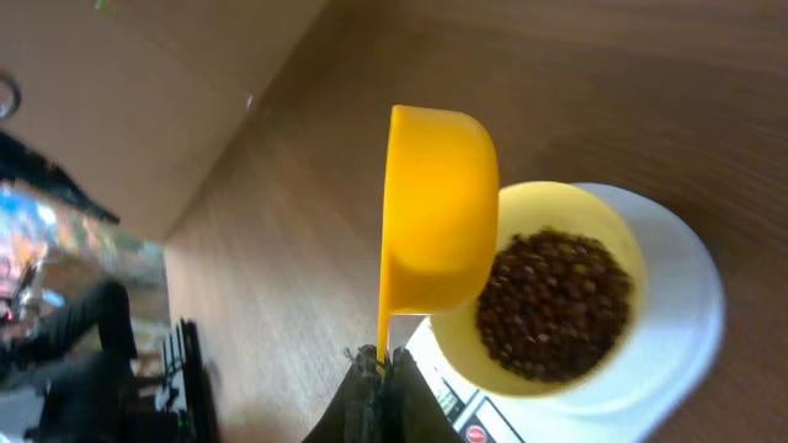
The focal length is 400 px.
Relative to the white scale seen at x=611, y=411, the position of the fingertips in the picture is higher.
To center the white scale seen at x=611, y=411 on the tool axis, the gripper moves 12 cm right and 11 cm down.
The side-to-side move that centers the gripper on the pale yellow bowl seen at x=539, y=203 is 9 cm right.
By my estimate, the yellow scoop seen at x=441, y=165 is 10 cm from the camera.
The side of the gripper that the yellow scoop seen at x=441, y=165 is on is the right.
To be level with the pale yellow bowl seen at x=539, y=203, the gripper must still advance 15 cm.
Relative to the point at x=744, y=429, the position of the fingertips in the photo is higher.
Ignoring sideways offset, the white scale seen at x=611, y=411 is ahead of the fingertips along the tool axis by 8 cm.
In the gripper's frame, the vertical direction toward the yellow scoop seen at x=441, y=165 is up.
